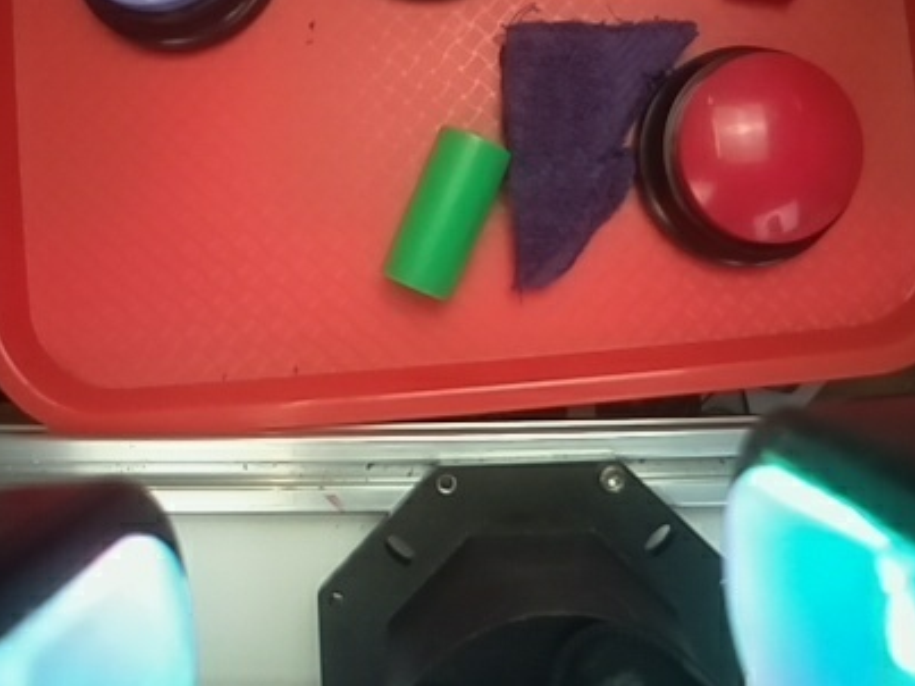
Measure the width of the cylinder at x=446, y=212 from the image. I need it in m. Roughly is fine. About 0.03 meters across.
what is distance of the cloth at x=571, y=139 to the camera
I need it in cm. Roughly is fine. 28 centimeters, roughly.
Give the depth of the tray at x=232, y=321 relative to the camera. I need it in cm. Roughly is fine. Estimated at 29 centimeters.
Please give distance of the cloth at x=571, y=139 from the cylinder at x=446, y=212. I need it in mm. My estimate is 55 millimeters.
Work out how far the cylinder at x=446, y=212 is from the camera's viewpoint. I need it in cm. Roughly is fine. Depth: 28 centimeters.
